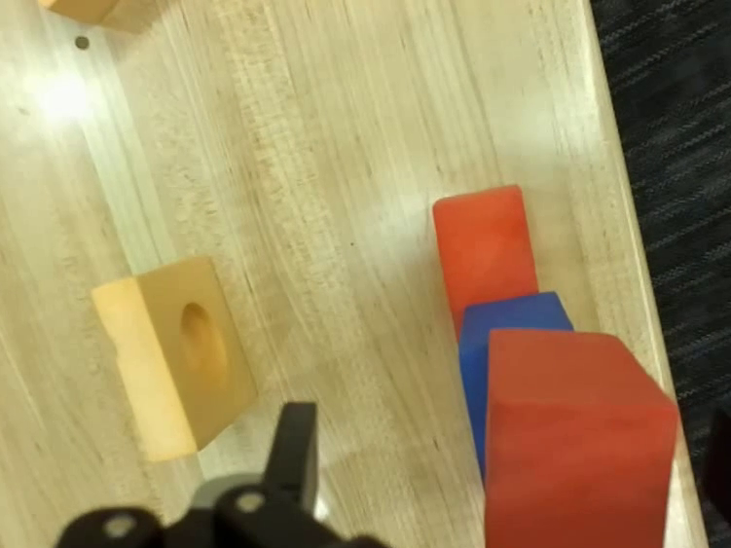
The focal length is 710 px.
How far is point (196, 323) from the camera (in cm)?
32.1
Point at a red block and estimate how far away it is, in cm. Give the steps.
Position in the image: (582, 417)
Opposite edges: (486, 446), (673, 454)
Size in pixels = √((673 − 486)² + (454 − 446)²) = 187 px
Real size ≈ 3.8 cm
Distance from the camera = focal length × real size ÷ size in pixels = 710 × 3.8 ÷ 187 = 14.4 cm
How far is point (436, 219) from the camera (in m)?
0.286
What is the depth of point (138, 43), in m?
0.329
